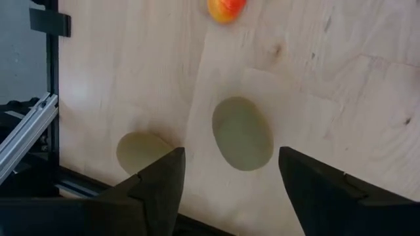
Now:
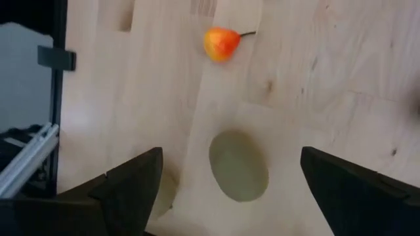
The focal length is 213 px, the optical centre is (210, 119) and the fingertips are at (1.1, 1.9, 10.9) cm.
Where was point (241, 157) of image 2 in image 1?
[245, 126]
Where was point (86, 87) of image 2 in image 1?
[83, 54]
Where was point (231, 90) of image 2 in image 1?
[236, 55]
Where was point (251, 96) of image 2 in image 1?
[257, 62]
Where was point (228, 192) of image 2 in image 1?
[232, 161]
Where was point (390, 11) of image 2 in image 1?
out of view
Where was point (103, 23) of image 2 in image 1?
out of view
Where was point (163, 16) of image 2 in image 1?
out of view
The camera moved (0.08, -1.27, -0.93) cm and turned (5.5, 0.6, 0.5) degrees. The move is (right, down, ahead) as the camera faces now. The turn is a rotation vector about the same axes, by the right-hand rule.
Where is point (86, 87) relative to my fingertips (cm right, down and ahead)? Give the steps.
Same point in image 1: (83, 54)
Lens distortion: small, but the shift is too small to rely on once the turn is undone
Estimated depth ≈ 28.2 cm
Right of the camera = (x − centre x) × depth / focal length = (86 − 210) × 28.2 / 213 = -16.4 cm
Down from the camera = (y − centre y) × depth / focal length = (87 − 119) × 28.2 / 213 = -4.2 cm
Offset = (right, down, depth) − fingertips = (-16.4, -4.2, 28.2) − (1.1, 1.9, 10.9) = (-17.5, -6.1, 17.3) cm
If I closed now, would that point be between the fingertips? no
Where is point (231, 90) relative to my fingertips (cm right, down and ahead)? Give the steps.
Same point in image 1: (236, 55)
Lens distortion: small, but the shift is too small to rely on once the turn is undone
Estimated depth ≈ 23.1 cm
Right of the camera = (x − centre x) × depth / focal length = (231 − 210) × 23.1 / 213 = 2.3 cm
Down from the camera = (y − centre y) × depth / focal length = (90 − 119) × 23.1 / 213 = -3.1 cm
Offset = (right, down, depth) − fingertips = (2.3, -3.1, 23.1) − (1.1, 1.9, 10.9) = (1.2, -5.0, 12.2) cm
If I closed now, would that point be between the fingertips? no
